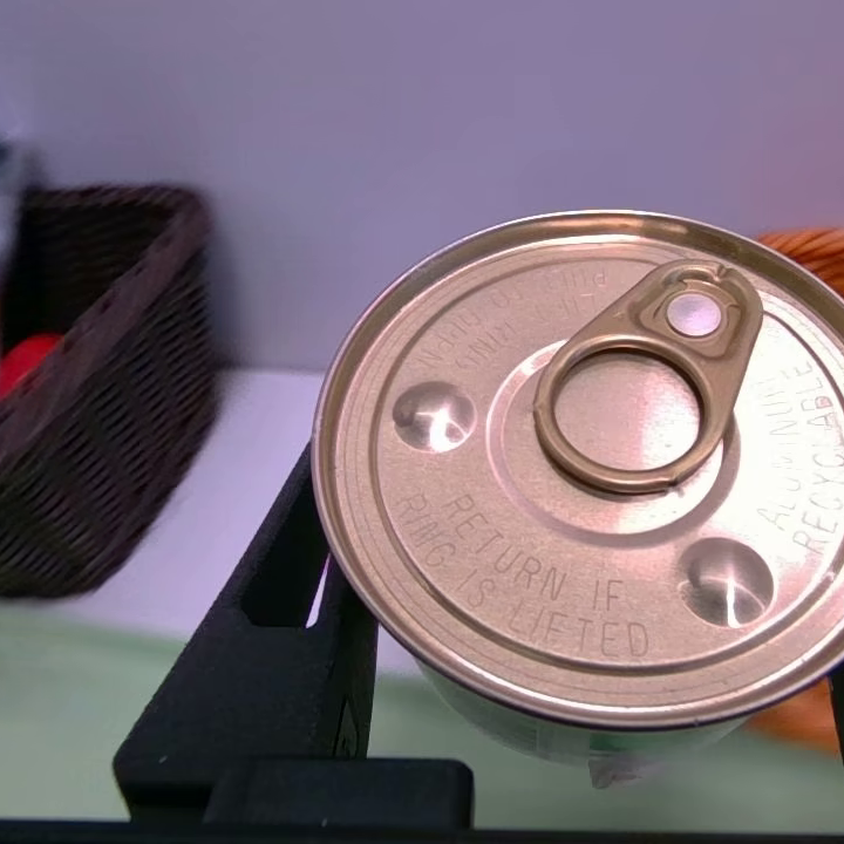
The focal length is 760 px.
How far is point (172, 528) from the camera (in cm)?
34.4
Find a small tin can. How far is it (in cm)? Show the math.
Location: (621, 441)
Edge pixels: (436, 255), (805, 685)
Size in pixels = √((805 − 436)² + (685 − 255)²) = 567 px
True size ≈ 6.7 cm
Depth = focal length × true size ÷ size in pixels = 760 × 6.7 ÷ 567 = 9.0 cm
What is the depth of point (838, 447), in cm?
8.7
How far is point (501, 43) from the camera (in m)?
0.273
